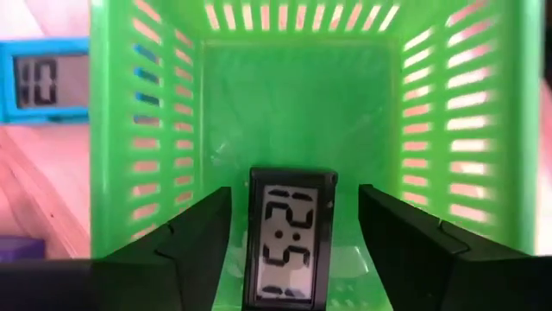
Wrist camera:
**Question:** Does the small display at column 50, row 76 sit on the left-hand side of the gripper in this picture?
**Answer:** yep

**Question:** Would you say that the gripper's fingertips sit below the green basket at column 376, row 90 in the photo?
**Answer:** yep

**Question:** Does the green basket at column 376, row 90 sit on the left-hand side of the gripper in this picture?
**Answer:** nope

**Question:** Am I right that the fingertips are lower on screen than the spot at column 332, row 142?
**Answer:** yep

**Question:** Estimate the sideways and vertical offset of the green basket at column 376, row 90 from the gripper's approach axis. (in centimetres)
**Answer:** 3.5 cm to the right, 3.8 cm up

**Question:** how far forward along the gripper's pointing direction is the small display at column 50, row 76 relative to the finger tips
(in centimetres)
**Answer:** 2.4 cm

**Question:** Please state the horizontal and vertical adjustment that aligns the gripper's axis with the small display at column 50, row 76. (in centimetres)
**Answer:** 10.4 cm to the left, 4.5 cm up

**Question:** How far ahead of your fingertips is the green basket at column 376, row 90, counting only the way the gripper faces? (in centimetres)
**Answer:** 3.0 cm

